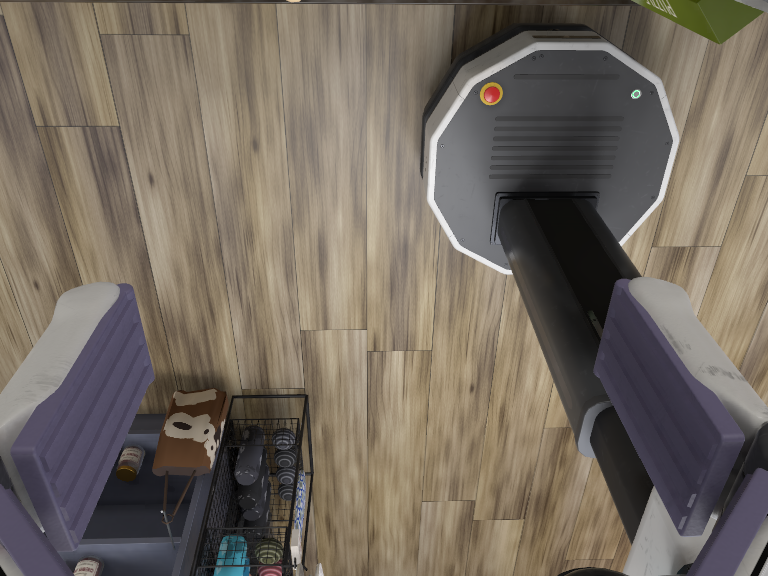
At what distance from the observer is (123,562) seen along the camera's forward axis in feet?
5.802

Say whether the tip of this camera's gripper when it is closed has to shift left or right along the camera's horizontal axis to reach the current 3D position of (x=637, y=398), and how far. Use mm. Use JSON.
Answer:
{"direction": "right", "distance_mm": 49}

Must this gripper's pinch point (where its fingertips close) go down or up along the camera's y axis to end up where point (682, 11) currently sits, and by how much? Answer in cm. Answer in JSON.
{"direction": "up", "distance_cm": 34.0}

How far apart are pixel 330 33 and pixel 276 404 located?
47.02 inches

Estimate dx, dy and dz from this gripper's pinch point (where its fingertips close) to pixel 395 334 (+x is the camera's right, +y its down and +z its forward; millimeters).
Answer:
(37, 136, 1859)

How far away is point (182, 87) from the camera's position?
1557 mm

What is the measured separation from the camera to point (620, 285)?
0.129m

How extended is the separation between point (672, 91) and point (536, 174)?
47.5cm

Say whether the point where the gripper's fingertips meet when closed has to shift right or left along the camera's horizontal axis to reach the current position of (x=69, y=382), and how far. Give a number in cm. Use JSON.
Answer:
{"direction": "left", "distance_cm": 4.9}

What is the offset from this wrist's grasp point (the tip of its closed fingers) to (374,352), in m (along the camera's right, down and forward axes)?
(-0.028, 0.196, 1.895)

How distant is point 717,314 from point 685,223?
0.370m

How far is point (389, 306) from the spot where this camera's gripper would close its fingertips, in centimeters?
180.0

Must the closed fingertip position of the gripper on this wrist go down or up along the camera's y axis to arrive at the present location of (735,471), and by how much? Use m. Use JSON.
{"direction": "down", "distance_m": 0.021}

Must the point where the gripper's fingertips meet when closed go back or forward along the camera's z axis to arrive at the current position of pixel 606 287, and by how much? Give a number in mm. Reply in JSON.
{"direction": "forward", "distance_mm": 1014}

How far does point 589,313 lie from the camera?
1076mm

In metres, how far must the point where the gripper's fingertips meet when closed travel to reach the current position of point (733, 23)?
0.765

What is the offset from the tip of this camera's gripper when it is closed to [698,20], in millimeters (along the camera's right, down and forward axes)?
(364, -316, 604)

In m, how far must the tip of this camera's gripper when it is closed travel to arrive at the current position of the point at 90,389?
0.056

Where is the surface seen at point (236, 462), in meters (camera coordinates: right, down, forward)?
(-0.492, 0.581, 2.142)

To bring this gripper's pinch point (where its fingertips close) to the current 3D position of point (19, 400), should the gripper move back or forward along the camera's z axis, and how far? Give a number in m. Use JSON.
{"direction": "back", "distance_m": 0.038}
